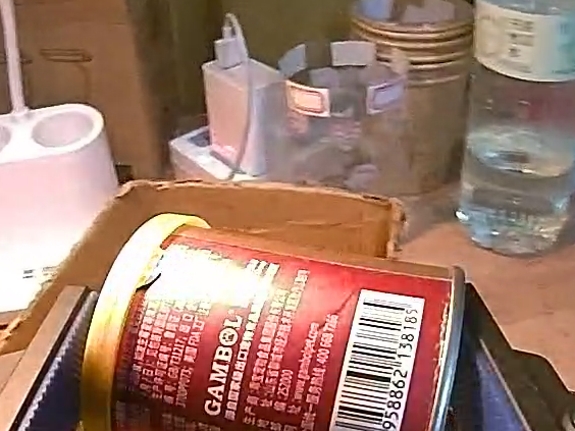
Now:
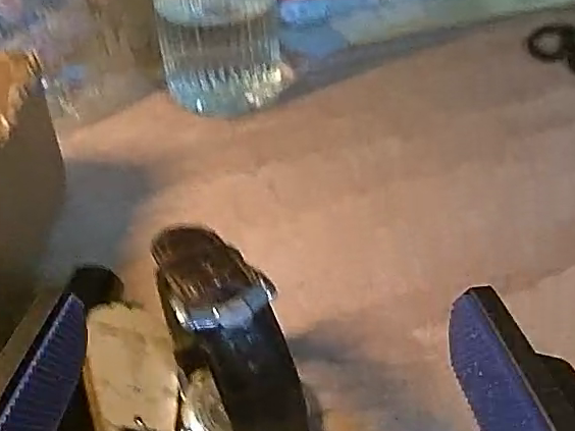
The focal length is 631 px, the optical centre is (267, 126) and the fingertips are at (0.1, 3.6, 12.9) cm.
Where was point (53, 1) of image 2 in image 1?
[370, 128]
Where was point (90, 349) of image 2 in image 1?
out of view
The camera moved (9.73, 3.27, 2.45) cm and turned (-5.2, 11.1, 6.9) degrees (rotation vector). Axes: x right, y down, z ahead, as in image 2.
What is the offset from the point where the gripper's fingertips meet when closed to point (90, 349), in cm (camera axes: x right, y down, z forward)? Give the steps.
Match in image 1: out of view, so can't triangulate
Estimated depth: about 18.0 cm
Right of the camera: about -5.5 cm
Down from the camera: about 6.9 cm
From the fingertips = (right, down, depth) - fingertips = (-5.5, 6.9, 18.0) - (0.1, 3.6, 12.9) = (-5.6, 3.3, 5.1) cm
Would closing now pinch that exact spot? no
